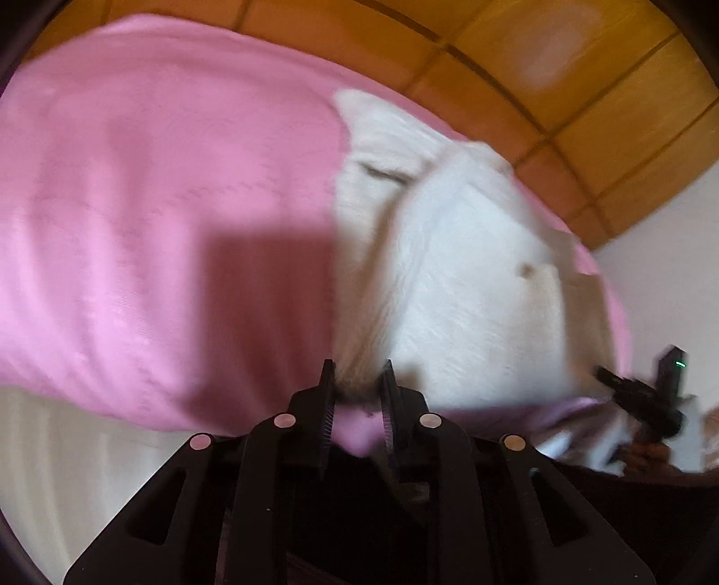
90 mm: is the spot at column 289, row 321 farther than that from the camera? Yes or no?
Yes.

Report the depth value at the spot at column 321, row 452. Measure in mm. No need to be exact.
67 mm or so.

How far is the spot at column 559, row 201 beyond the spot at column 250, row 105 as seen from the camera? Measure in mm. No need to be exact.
The spot at column 559, row 201 is farther by 483 mm.

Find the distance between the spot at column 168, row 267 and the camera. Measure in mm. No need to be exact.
It's roughly 109 mm from the lens.

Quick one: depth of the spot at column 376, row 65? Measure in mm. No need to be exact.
Around 392 mm.

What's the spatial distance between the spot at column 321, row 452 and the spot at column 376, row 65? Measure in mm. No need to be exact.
My estimate is 600 mm.

